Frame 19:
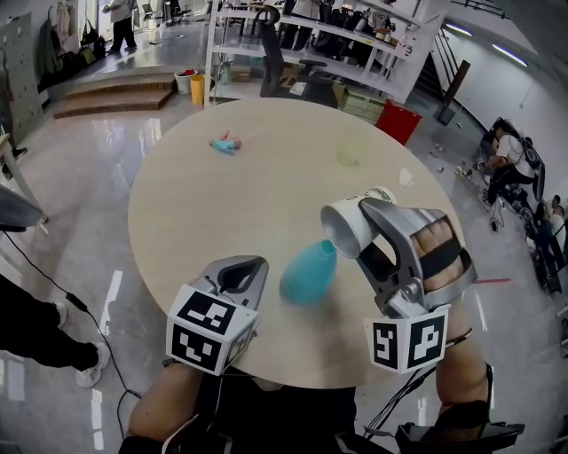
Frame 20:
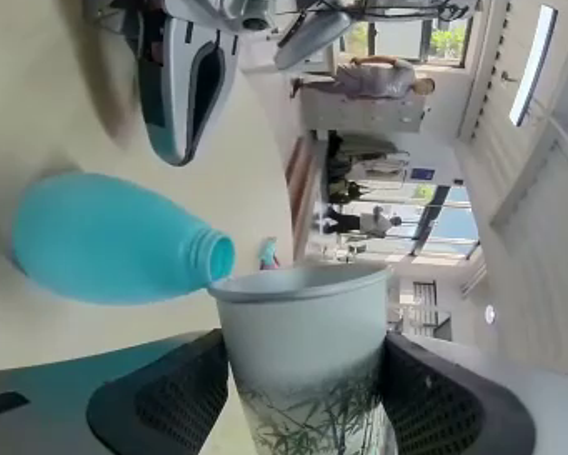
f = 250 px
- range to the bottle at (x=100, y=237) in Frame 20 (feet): 0.4
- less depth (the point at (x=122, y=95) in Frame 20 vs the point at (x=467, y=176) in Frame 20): point at (x=122, y=95) in Frame 20
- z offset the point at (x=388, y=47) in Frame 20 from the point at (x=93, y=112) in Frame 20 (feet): 10.0
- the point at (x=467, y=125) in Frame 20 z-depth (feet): 11.4
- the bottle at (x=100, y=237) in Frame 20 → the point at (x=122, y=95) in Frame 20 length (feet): 0.5
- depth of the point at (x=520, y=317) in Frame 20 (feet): 6.5
